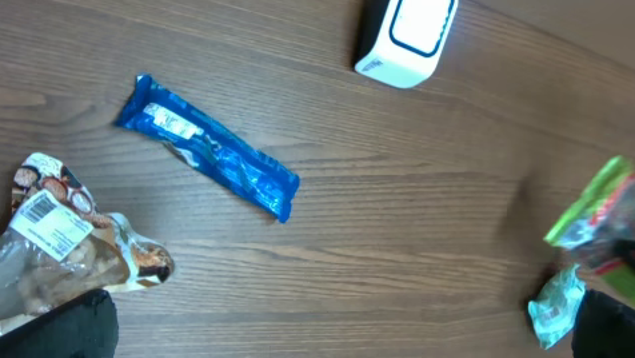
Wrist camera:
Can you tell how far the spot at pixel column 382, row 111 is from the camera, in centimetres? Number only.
55.4
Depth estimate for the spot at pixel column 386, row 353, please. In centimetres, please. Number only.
54.6
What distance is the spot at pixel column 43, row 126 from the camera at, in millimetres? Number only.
396
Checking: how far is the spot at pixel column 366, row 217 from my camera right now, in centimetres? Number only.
53.9
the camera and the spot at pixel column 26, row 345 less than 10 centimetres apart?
Yes
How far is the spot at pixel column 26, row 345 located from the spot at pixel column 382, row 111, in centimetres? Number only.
51.1
